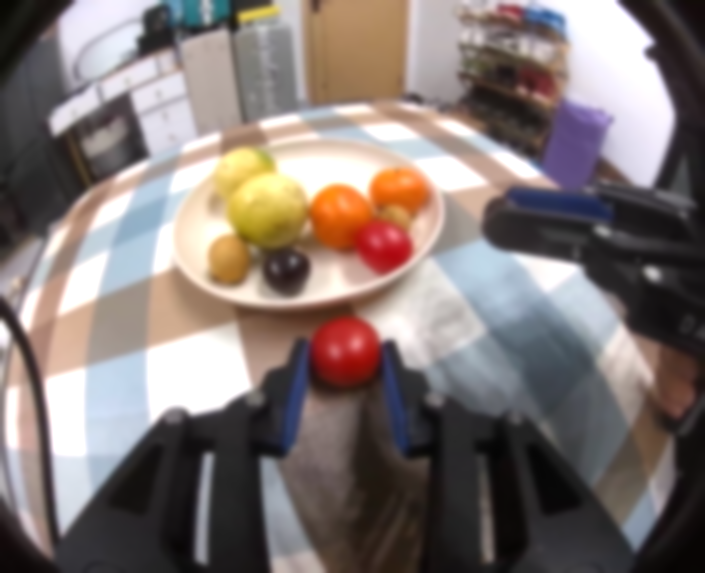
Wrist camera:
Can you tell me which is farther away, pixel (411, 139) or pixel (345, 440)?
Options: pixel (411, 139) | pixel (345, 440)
pixel (411, 139)

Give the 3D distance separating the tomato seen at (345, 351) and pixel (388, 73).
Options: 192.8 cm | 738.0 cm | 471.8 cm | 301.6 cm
301.6 cm

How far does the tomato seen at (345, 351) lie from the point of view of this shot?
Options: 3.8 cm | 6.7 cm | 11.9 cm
11.9 cm

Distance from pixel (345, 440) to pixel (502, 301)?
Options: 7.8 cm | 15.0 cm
15.0 cm

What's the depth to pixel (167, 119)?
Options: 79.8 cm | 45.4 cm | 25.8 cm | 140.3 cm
140.3 cm

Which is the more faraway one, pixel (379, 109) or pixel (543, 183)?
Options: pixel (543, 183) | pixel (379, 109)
pixel (379, 109)

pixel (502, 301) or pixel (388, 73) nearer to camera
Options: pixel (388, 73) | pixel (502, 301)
pixel (502, 301)

